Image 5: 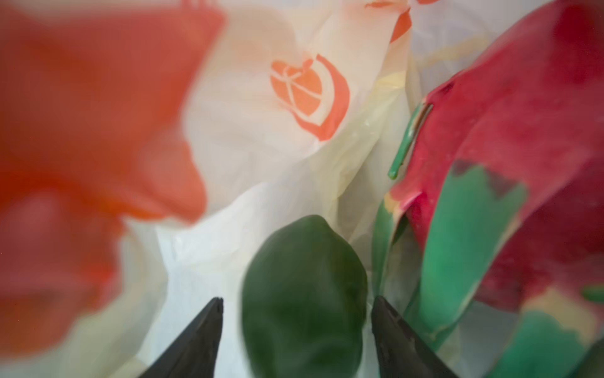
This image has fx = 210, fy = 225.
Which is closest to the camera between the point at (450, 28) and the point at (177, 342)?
the point at (177, 342)
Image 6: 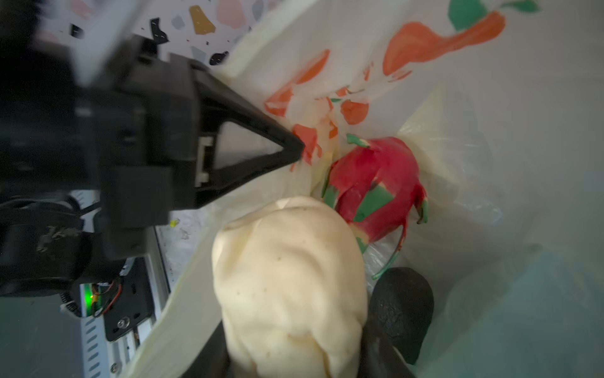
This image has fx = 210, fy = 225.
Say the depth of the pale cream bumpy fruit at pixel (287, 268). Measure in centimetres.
roughly 6.6 cm
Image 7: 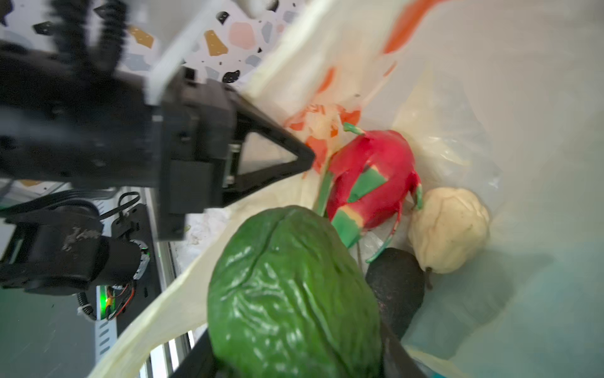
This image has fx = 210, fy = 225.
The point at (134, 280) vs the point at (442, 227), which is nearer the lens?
the point at (442, 227)
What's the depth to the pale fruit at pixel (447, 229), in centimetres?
roughly 19.4 cm
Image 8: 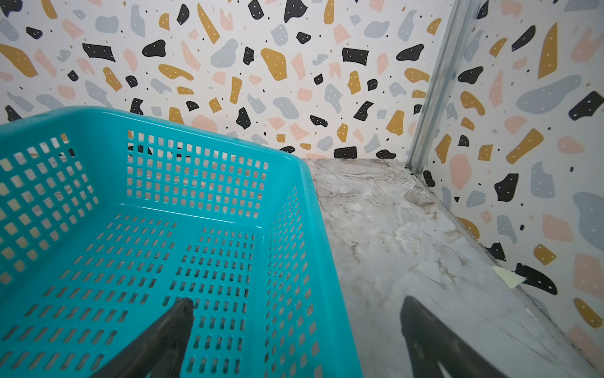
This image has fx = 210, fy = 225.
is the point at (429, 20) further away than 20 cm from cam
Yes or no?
yes
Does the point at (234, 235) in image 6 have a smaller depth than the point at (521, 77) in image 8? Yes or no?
yes
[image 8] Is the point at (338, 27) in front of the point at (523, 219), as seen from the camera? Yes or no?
no
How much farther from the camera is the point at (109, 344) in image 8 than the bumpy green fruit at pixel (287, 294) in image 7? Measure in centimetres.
8.8 cm
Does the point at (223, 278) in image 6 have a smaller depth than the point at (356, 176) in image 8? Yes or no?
yes
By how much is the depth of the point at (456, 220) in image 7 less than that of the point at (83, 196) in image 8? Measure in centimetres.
3.3 cm
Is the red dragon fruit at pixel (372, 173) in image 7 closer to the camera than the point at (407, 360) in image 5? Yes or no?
no
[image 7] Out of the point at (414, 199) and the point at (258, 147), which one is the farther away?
the point at (414, 199)
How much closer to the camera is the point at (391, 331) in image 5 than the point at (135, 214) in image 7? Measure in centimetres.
30.6 cm
